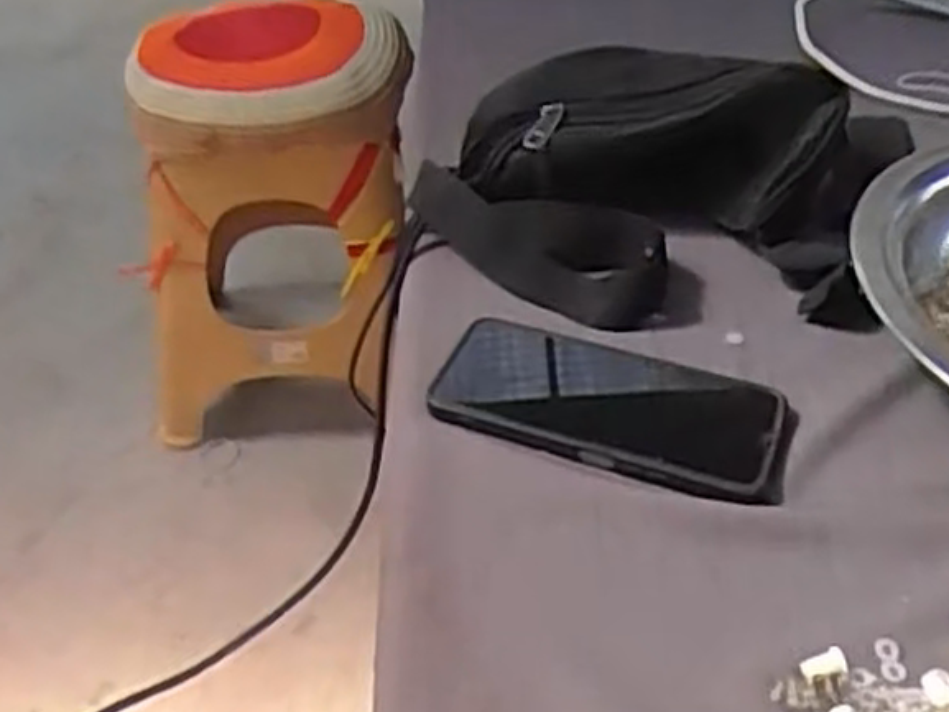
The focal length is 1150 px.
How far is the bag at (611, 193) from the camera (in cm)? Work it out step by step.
Edges: (420, 170), (852, 212)
Actual size parallel to the image plane: about 25.4 cm
Size in pixels = sqrt((852 - 420)^2 + (212 - 170)^2) = 434 px
Depth = focal length * actual size / size in pixels = 1150 * 25.4 / 434 = 67.3 cm
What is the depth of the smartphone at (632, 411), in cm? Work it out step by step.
Edges: (438, 370), (785, 456)
Actual size parallel to the image plane: about 17.3 cm
Size in pixels = sqrt((785 - 438)^2 + (456 - 370)^2) = 357 px
Depth = focal length * actual size / size in pixels = 1150 * 17.3 / 357 = 55.7 cm
